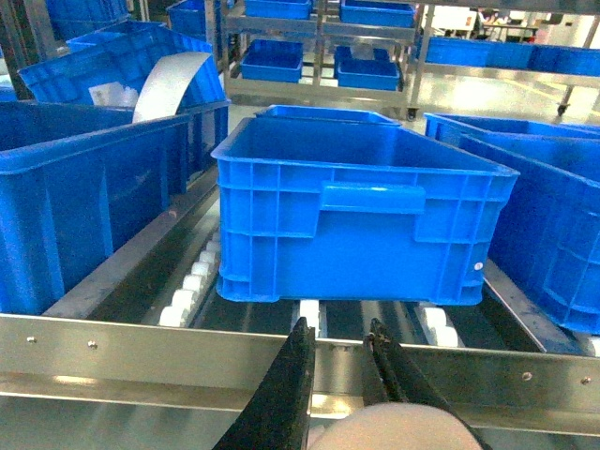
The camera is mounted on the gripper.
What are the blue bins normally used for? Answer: Storing and carrying items
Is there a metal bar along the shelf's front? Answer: Yes, there is.
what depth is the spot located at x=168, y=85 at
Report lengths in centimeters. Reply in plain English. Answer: It's roughly 67.9 cm from the lens.
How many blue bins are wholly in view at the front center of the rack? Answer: One
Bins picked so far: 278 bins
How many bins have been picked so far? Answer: 278 bins
